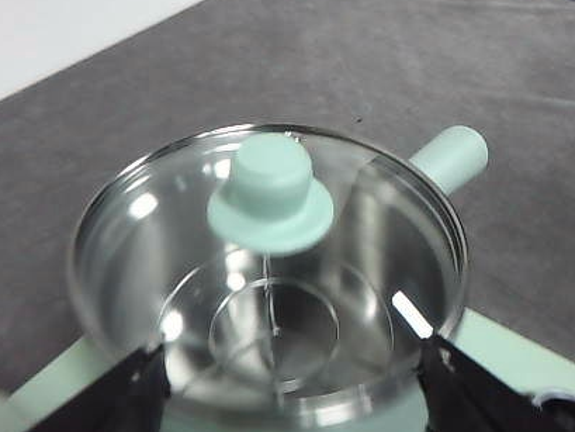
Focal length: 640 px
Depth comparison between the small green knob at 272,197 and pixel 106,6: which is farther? Pixel 106,6.
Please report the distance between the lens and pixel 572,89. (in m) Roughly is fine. Around 0.63 metres.
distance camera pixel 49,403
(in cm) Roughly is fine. Around 29 centimetres.
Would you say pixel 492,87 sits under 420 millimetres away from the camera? No.
